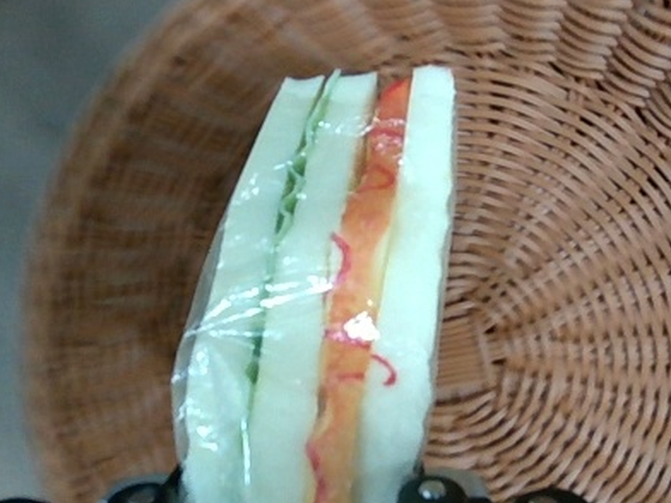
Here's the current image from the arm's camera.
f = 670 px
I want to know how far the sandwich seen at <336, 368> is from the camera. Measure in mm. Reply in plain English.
The sandwich seen at <336, 368> lies at roughly 127mm from the camera.

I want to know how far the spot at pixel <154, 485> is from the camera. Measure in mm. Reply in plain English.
The spot at pixel <154, 485> lies at roughly 122mm from the camera.

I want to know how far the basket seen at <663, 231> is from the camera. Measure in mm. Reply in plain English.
The basket seen at <663, 231> lies at roughly 220mm from the camera.

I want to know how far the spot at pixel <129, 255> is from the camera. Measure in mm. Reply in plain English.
The spot at pixel <129, 255> lies at roughly 255mm from the camera.

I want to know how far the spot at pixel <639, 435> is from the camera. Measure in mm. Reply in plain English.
The spot at pixel <639, 435> lies at roughly 230mm from the camera.

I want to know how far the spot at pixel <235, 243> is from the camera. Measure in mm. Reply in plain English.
The spot at pixel <235, 243> lies at roughly 141mm from the camera.

